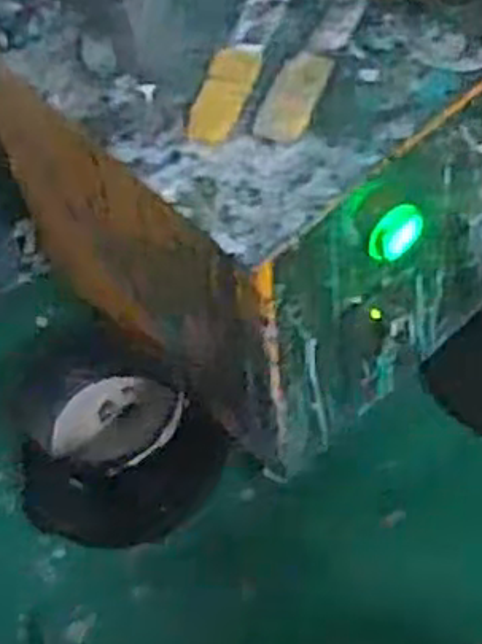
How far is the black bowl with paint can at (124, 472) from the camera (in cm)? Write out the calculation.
Opposite edges: (19, 461), (227, 461)
Actual span ≈ 12.1 cm
Span in pixels = 227 - 19 = 208 px
Focal length ≈ 1030 px
Depth = focal length · actual span / span in pixels = 1030 · 12.1 / 208 = 59.9 cm
